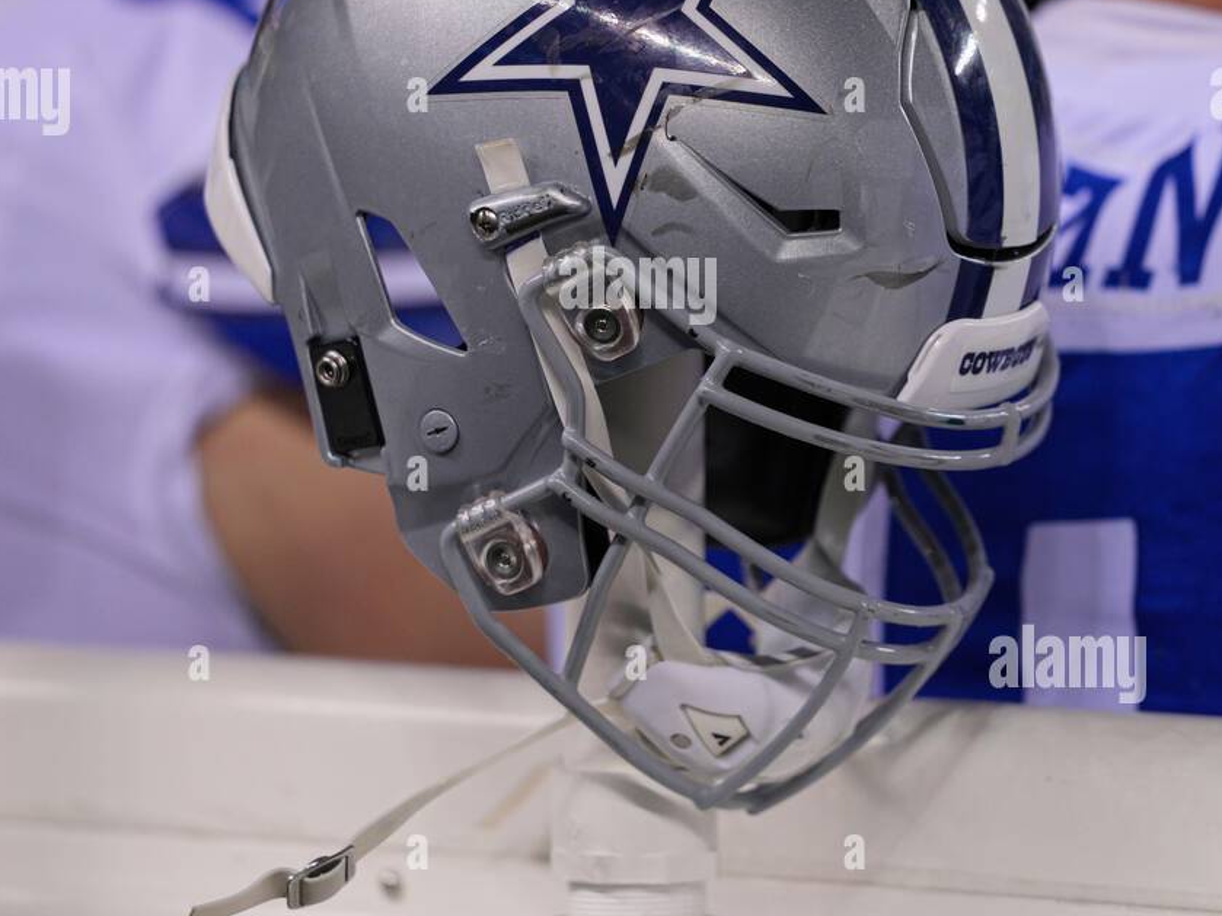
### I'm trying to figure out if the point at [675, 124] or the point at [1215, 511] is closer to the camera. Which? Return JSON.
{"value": "point at [675, 124]"}

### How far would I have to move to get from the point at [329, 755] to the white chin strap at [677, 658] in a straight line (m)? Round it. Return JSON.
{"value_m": 0.2}

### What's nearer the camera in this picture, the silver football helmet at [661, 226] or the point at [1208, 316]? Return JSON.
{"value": "silver football helmet at [661, 226]"}

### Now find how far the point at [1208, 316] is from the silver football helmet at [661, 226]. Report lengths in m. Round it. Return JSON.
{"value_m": 0.3}

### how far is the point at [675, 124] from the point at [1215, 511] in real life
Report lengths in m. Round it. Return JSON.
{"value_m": 0.3}

